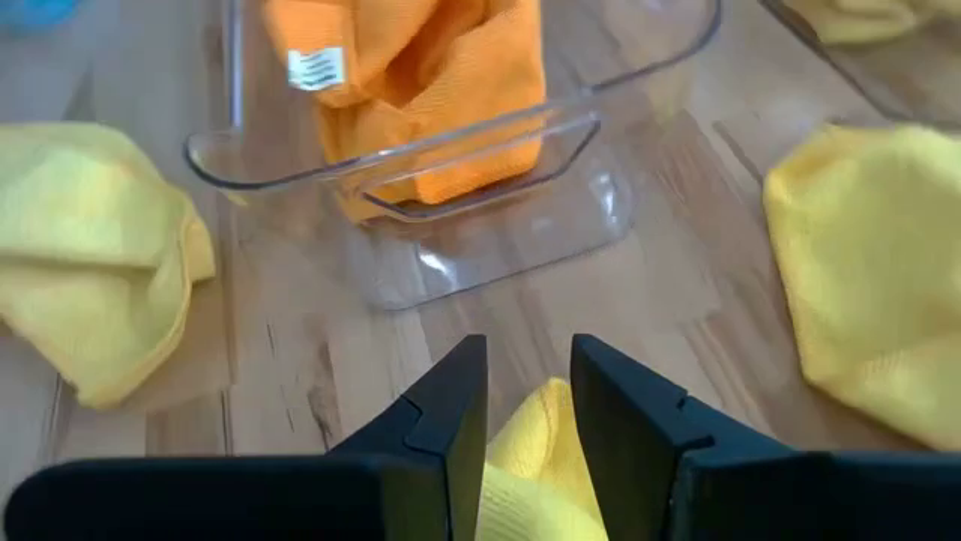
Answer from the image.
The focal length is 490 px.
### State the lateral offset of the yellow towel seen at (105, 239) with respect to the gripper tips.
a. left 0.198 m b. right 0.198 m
a

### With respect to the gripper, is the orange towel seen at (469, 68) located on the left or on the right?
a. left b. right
a

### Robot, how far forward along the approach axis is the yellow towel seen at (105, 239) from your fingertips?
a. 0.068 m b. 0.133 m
b

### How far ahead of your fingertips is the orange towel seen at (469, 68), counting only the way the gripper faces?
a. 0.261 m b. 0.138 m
b

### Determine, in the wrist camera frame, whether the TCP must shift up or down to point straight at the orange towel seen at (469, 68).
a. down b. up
b

